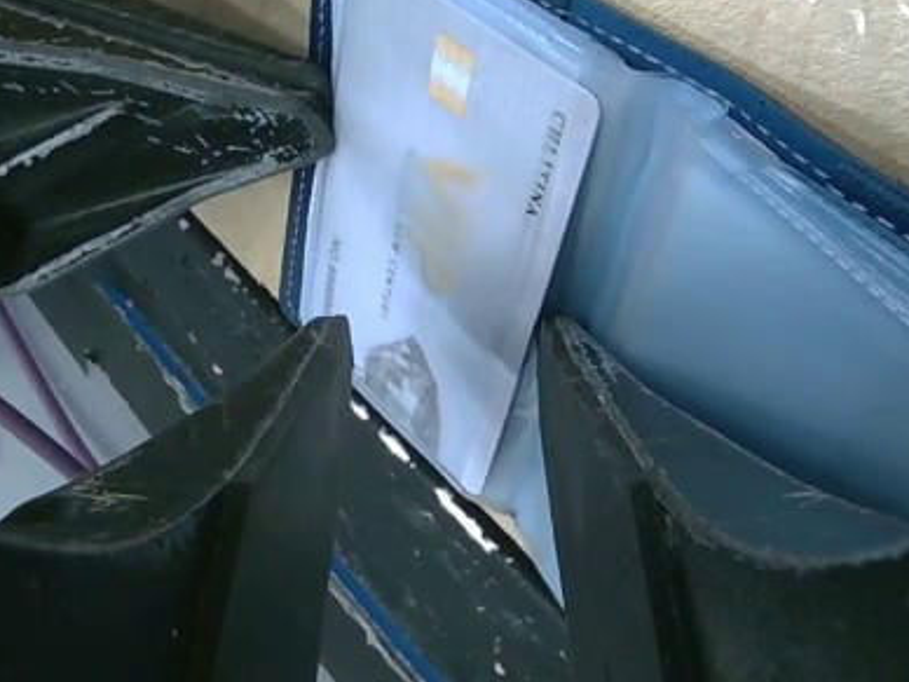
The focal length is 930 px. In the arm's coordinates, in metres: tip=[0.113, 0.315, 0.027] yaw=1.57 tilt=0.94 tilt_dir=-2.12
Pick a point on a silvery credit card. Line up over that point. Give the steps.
Silvery credit card: pixel (446, 188)
Spot straight below the gripper: (479, 319)
Gap right in the picture: about -0.008 m
Gap up in the picture: about 0.022 m
Picture right, in the arm's axes = (cos(yaw), sin(yaw)) = (cos(1.57), sin(1.57)) = (0.001, 1.000)
Picture up, in the arm's axes = (-sin(yaw), cos(yaw)) = (-1.000, 0.001)
Move = gap right * picture right + gap up * picture up = -0.008 * (0.001, 1.000) + 0.022 * (-1.000, 0.001) = (-0.022, -0.008) m
Target = tip + move = (0.113, 0.315) + (-0.022, -0.008) = (0.091, 0.307) m
Length of the move = sqrt((-0.022)^2 + (-0.008)^2) = 0.023 m
Lined up before the move (within 0.02 m)? 0.023 >= 0.02, so no
